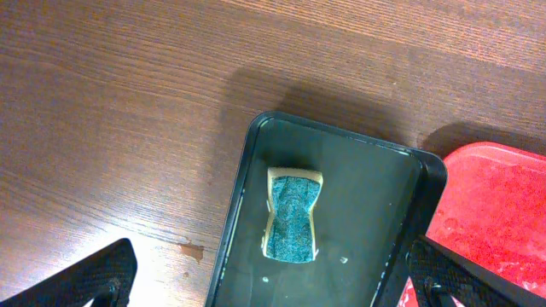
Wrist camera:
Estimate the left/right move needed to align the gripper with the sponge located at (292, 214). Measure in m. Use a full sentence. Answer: The arm's lateral step to align the jaws with the sponge located at (292, 214) is 0.017 meters to the right.
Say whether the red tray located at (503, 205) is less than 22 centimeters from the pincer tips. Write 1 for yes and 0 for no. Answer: 0
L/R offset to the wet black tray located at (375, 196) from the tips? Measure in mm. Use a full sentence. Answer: The lateral move that lines the hand up with the wet black tray located at (375, 196) is 107 millimeters to the right.
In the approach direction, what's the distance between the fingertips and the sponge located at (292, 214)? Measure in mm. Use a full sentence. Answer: The fingertips would come level with the sponge located at (292, 214) after a forward move of 150 millimeters.
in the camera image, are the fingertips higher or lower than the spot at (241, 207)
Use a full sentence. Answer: The fingertips are lower in the camera image.
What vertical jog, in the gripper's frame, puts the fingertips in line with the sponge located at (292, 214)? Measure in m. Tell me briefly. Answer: Move 0.103 meters down.
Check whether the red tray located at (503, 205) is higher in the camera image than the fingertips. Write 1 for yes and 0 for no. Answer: 1.
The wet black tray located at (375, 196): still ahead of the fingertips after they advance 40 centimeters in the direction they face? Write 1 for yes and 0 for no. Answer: 0
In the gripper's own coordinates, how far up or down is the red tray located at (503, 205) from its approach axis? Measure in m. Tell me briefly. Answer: It's 0.104 meters down in the gripper's frame.
